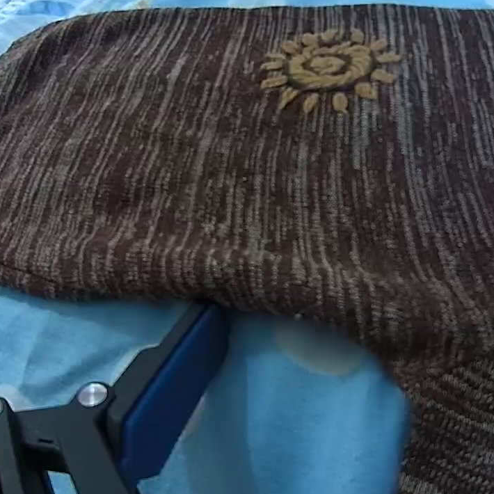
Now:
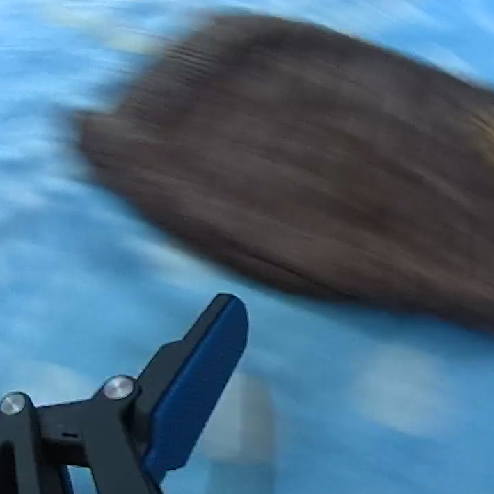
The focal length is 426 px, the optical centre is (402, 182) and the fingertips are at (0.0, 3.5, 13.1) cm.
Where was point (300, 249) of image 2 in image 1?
[56, 253]
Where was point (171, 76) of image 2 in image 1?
out of view
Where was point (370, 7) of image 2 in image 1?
out of view
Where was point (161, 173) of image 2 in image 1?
out of view
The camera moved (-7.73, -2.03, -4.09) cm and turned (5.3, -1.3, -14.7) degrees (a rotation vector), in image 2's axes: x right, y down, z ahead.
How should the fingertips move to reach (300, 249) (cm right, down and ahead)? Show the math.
Same point in image 1: (56, 253)
Lens distortion: too large to triangulate
Depth ≈ 13.6 cm
Right of the camera = (x - centre x) · depth / focal length = (300 - 402) · 13.6 / 426 = -3.3 cm
Down from the camera = (y - centre y) · depth / focal length = (249 - 182) · 13.6 / 426 = 2.1 cm
From the fingertips = (right, down, depth) - fingertips = (-3.3, 2.1, 13.6) - (0.0, 3.5, 13.1) = (-3.3, -1.4, 0.5) cm
Is that point where the fingertips would close? maybe
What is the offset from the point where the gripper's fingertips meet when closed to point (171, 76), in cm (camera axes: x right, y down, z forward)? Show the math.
Same point in image 1: out of view, so can't triangulate
Depth ≈ 16.8 cm
Right of the camera ≈ -10.4 cm
Down from the camera ≈ -4.8 cm
From the fingertips = (right, down, depth) - fingertips = (-10.4, -4.8, 16.8) - (0.0, 3.5, 13.1) = (-10.4, -8.3, 3.7) cm
Is that point where the fingertips would close? no
